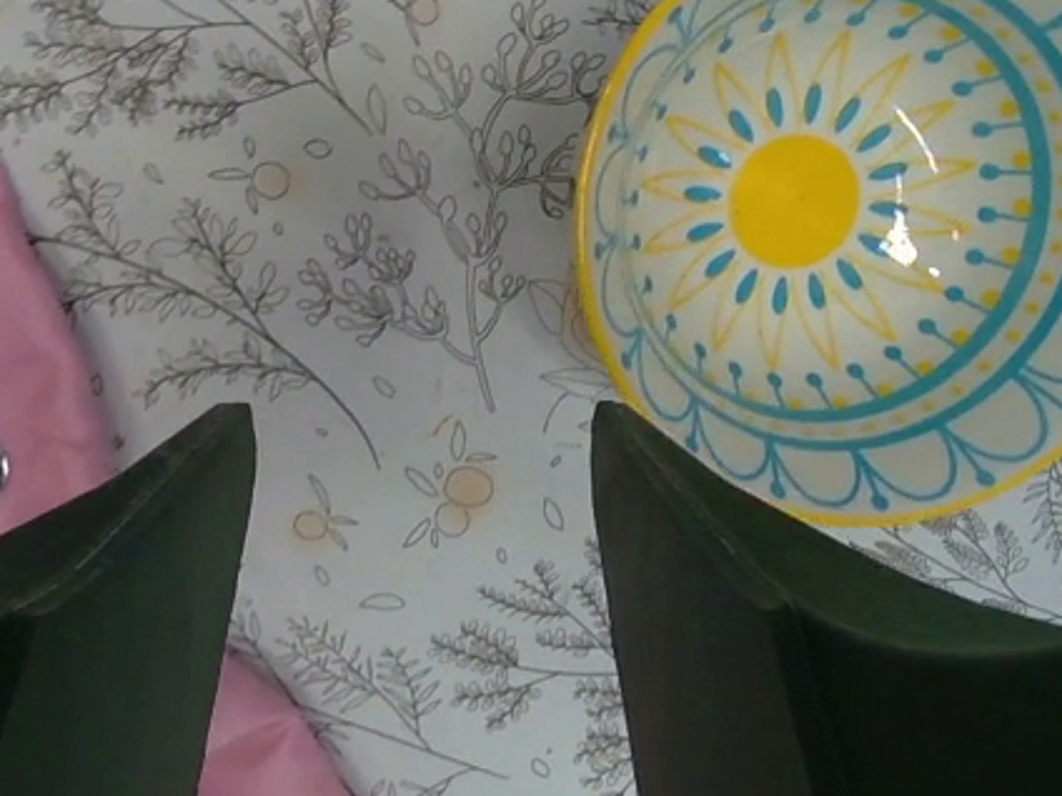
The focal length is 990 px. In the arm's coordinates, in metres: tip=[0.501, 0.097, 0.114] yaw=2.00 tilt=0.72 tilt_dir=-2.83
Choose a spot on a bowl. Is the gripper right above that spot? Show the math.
Bowl: pixel (892, 176)
Where the gripper would land: (385, 313)
Error right in the image ≈ 0.115 m
Error up in the image ≈ 0.034 m
Image right, in the arm's axes = (cos(yaw), sin(yaw)) = (cos(2.00), sin(2.00)) = (-0.416, 0.909)
Image up, in the arm's axes = (-sin(yaw), cos(yaw)) = (-0.909, -0.416)
Move = error right × image right + error up × image up = 0.115 × (-0.416, 0.909) + 0.034 × (-0.909, -0.416) = (-0.079, 0.090) m
Goal = tip + move = (0.501, 0.097) + (-0.079, 0.090) = (0.422, 0.187) m
Distance to move = √((-0.079)² + 0.090²) = 0.120 m
Lined up (within 0.02 m)? 0.120 ≥ 0.02, so no
